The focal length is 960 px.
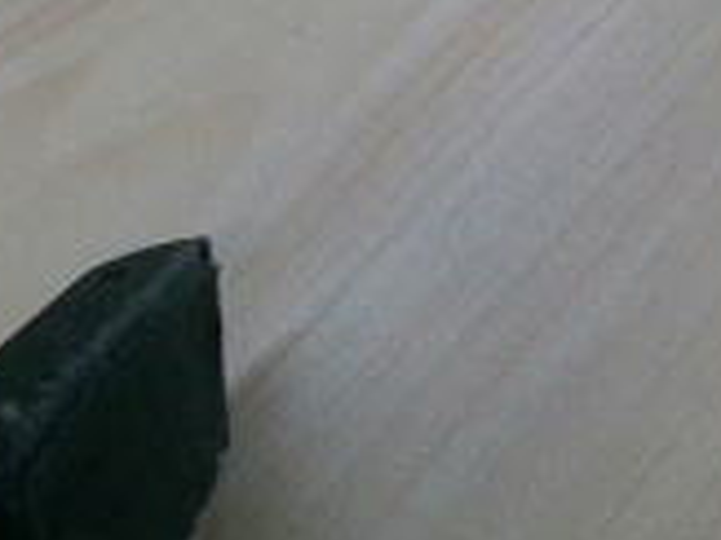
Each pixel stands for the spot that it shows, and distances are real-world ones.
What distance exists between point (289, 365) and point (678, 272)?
46mm

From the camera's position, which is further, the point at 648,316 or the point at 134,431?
the point at 648,316

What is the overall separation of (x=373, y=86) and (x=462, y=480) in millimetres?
52

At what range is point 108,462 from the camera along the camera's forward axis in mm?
73

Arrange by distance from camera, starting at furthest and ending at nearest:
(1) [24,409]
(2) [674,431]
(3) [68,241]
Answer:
1. (3) [68,241]
2. (2) [674,431]
3. (1) [24,409]

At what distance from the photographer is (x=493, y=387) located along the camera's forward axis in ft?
0.345

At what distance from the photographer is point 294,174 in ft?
0.397

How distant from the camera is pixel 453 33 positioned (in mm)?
127

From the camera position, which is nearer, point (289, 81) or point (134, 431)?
point (134, 431)

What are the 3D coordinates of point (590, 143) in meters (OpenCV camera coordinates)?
(0.029, -0.016, 0.117)

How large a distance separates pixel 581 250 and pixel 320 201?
32 millimetres

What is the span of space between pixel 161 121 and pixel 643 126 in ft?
0.201

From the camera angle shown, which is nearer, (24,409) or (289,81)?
(24,409)

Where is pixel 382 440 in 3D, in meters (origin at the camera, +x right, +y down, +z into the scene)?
(0.003, 0.018, 0.105)

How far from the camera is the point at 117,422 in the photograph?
0.245 feet

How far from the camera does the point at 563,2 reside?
0.417 feet

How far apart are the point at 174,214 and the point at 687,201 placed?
0.204 ft

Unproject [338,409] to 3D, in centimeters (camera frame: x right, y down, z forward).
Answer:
(-0.2, 1.5, 10.7)

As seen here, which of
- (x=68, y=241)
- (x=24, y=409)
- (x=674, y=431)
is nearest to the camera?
(x=24, y=409)

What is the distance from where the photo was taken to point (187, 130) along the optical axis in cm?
12.6

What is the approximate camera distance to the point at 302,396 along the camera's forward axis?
0.356 ft

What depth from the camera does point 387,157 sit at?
120mm

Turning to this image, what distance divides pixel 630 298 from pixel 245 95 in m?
0.056
